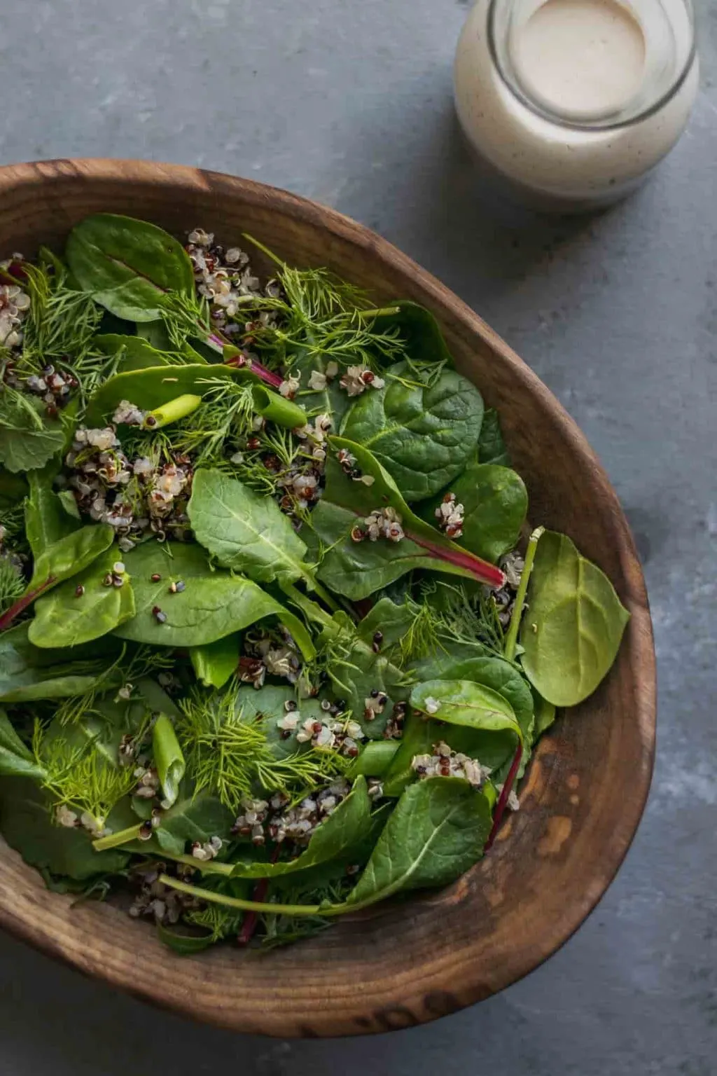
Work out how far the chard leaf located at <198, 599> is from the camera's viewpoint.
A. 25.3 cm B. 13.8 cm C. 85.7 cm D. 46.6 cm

D. 46.6 cm

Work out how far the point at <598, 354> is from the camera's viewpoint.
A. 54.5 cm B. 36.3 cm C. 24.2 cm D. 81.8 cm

A. 54.5 cm

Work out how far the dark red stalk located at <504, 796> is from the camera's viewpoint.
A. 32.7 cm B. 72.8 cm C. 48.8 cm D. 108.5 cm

C. 48.8 cm

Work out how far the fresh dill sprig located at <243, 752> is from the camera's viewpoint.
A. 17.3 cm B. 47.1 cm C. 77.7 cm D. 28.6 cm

B. 47.1 cm

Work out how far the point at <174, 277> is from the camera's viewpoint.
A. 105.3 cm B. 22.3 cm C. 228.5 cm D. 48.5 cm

D. 48.5 cm

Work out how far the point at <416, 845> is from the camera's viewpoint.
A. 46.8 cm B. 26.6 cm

A. 46.8 cm

